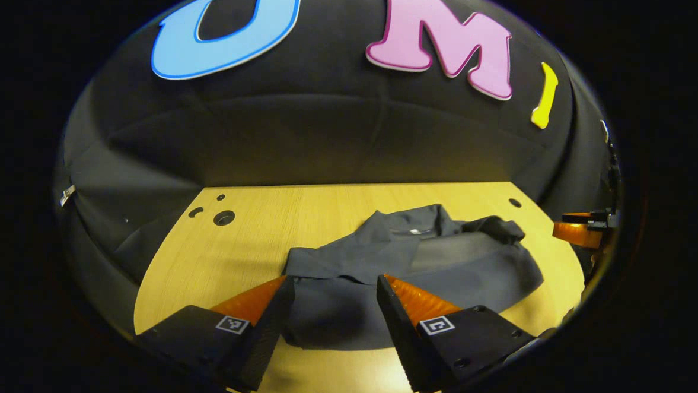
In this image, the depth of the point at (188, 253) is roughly 0.255 meters.
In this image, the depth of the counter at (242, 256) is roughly 0.279 meters.
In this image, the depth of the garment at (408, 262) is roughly 0.268 meters.
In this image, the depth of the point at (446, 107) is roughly 0.294 meters.
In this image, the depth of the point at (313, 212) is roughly 0.391 meters.
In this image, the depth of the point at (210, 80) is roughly 0.198 meters.
